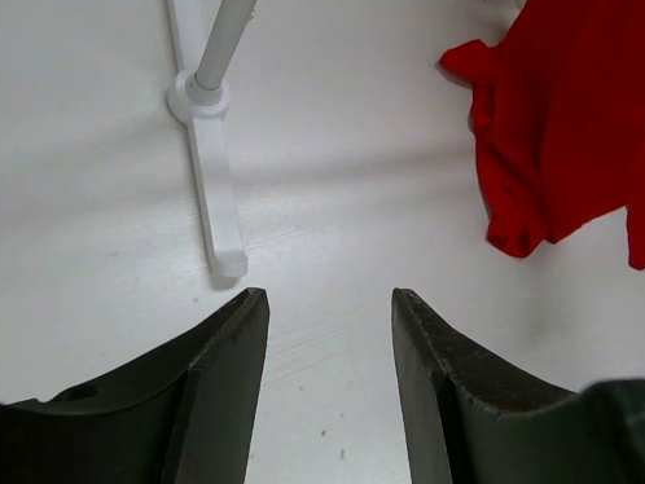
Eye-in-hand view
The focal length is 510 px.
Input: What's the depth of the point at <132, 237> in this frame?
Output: 18.2 inches
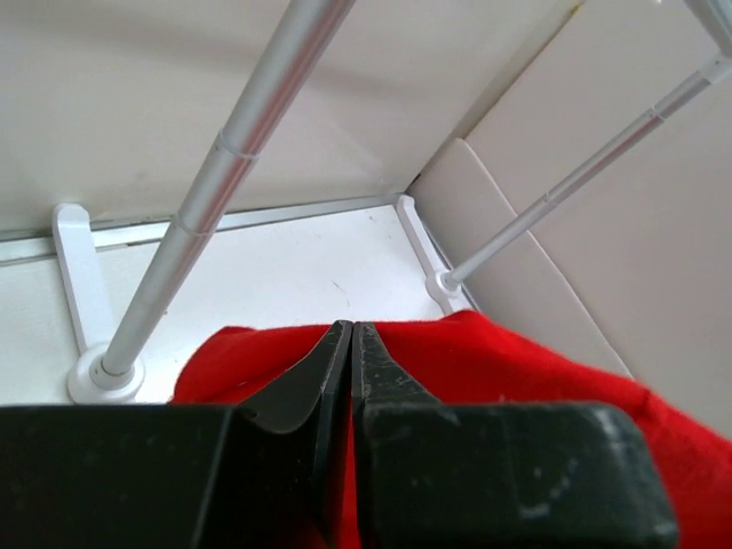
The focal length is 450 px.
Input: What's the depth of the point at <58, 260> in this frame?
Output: 17.3 inches
